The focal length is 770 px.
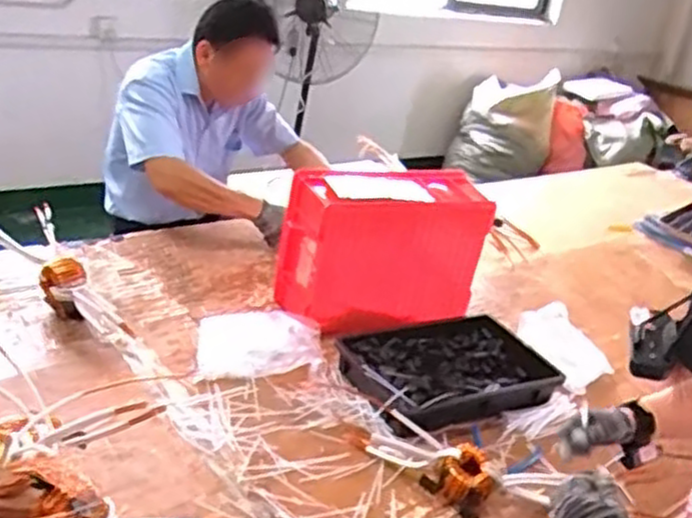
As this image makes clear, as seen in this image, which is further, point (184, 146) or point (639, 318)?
point (184, 146)

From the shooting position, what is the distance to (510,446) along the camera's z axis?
4.162 feet

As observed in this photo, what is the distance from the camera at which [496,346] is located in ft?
4.92

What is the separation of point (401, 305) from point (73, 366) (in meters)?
0.60

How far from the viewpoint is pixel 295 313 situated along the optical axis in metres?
1.48

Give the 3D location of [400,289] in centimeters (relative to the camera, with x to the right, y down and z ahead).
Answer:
(10.5, 5.9, 149.8)

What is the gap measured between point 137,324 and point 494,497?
2.310 ft

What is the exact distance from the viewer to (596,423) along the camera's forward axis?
1.14 m

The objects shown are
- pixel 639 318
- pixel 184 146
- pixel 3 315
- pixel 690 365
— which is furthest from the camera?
pixel 184 146

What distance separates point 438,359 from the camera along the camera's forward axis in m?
1.45

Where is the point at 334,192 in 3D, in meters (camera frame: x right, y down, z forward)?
(-0.021, -0.129, 1.493)

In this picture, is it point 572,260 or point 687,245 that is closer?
point 572,260

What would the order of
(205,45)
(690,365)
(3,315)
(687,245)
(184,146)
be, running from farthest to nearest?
1. (687,245)
2. (184,146)
3. (205,45)
4. (3,315)
5. (690,365)

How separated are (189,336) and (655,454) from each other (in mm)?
818

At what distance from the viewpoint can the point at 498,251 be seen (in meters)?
2.06

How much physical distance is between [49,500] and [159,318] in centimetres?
58.3

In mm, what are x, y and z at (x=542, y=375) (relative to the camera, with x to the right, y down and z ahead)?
(372, 221, 1450)

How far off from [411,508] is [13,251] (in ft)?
3.07

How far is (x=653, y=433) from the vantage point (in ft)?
3.88

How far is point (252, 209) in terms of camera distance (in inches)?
69.76

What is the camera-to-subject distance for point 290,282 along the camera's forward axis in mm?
1511

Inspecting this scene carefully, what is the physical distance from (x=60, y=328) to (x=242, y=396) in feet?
1.24

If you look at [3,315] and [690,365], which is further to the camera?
[3,315]
